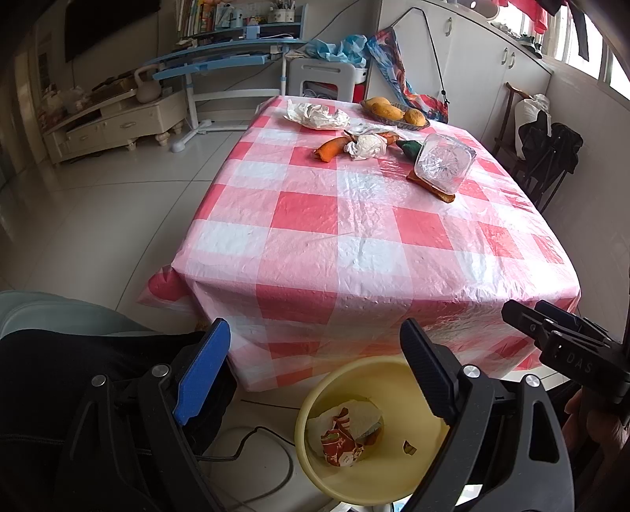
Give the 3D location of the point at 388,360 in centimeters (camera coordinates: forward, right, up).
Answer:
(29.5, 10.2, -14.1)

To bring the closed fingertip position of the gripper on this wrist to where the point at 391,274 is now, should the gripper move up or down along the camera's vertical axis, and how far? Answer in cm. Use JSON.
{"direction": "up", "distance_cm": 2.1}

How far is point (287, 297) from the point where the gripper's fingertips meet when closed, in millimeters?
42

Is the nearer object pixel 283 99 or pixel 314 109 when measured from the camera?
pixel 314 109

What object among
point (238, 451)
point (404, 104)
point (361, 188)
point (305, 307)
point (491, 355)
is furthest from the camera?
point (404, 104)

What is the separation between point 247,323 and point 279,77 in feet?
4.871

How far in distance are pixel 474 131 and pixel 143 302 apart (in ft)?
5.556

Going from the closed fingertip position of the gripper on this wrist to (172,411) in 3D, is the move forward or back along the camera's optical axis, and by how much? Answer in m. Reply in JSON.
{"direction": "back", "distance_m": 0.078}

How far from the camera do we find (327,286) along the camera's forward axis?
0.167 metres

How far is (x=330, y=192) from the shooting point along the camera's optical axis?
0.787 feet

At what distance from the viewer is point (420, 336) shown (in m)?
0.091

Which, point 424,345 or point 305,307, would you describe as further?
point 305,307

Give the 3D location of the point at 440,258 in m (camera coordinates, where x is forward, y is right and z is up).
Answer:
(0.194, 0.111, -0.002)

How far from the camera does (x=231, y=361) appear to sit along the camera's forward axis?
252 millimetres

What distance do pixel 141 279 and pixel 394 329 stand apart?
75.4 cm

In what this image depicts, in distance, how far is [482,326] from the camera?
0.683 feet

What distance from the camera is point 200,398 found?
70 millimetres

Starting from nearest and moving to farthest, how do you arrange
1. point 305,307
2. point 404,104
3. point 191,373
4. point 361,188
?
point 191,373 → point 305,307 → point 361,188 → point 404,104

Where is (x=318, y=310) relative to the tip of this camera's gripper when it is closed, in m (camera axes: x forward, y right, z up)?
(0.048, 0.004, -0.006)

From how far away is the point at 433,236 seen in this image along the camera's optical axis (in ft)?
0.696

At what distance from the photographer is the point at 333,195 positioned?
237mm

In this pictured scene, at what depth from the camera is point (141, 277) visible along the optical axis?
2.078ft

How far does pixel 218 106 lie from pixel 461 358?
1.804 metres

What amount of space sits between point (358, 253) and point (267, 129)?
0.263m

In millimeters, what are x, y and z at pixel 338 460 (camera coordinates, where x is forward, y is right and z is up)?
(335, 46, -387)

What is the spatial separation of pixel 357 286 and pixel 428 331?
10.4 cm
